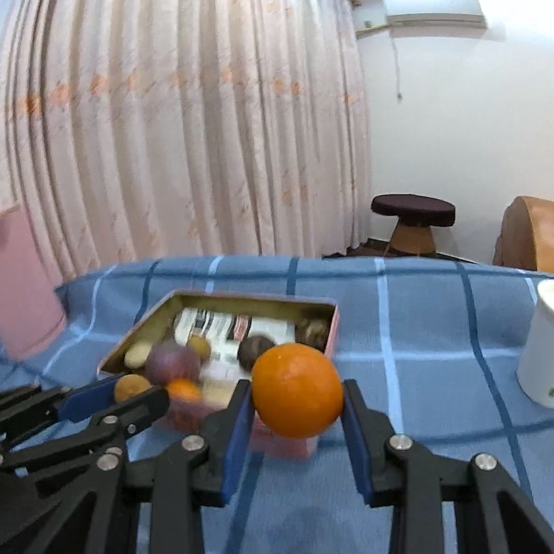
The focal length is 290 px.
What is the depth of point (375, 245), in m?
2.50
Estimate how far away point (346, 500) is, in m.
0.16
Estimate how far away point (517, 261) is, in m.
1.06
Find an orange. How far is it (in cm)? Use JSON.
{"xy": [297, 391], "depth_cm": 10.0}
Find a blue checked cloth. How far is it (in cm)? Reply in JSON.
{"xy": [445, 370], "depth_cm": 25.6}
